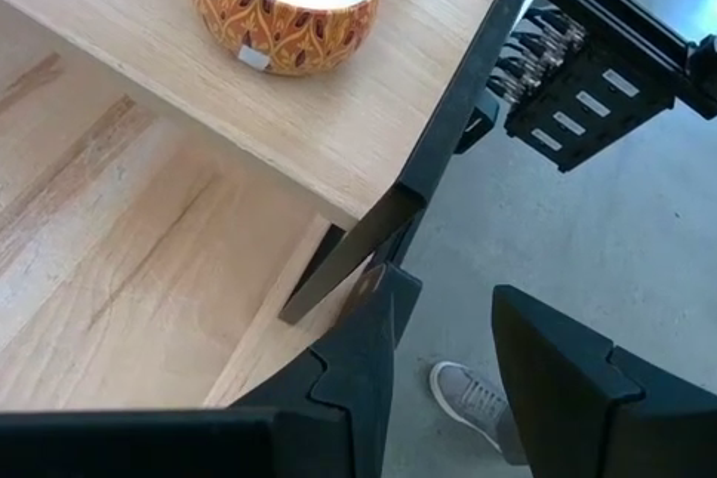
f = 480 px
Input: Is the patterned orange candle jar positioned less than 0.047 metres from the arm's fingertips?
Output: Nope.
